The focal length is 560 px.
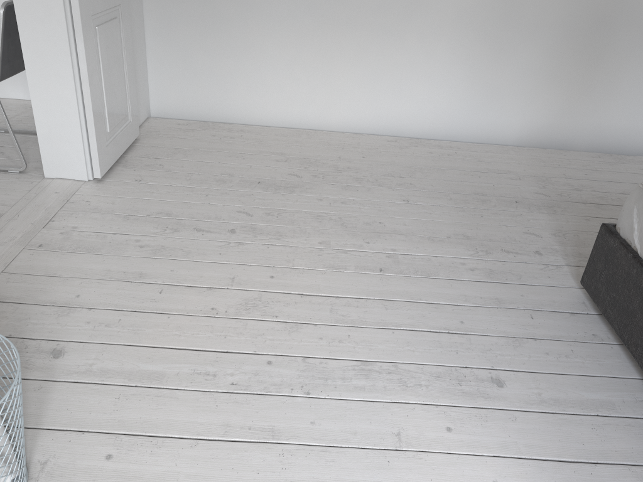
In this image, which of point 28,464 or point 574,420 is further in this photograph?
point 574,420

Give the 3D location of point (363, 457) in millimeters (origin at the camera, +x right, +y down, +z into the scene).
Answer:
(112, 580, 1475)

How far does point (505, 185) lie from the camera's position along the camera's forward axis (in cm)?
319

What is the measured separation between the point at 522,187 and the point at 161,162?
6.70 ft

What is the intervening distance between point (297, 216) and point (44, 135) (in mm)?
1287

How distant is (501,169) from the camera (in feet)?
11.2

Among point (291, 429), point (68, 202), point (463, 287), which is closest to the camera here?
point (291, 429)

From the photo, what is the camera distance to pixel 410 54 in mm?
3578

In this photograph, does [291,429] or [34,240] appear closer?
[291,429]

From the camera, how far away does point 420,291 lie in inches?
85.9

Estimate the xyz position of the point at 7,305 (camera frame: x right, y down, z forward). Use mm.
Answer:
(-1071, 229, 1902)

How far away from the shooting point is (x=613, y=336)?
2.03 meters

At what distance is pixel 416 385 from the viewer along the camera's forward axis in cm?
173

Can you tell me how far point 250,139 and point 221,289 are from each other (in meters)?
1.65

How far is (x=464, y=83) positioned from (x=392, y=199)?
1.27m

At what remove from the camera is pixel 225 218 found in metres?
2.57

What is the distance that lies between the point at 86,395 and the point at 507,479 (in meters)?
1.18

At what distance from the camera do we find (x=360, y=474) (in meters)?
1.43

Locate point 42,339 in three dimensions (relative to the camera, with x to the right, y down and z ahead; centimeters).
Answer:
(-89, 32, 178)

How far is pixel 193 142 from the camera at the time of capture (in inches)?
133

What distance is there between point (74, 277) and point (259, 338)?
0.77 m

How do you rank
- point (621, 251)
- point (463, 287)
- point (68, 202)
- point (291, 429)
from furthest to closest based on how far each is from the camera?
point (68, 202) → point (463, 287) → point (621, 251) → point (291, 429)

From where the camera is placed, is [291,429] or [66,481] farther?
[291,429]
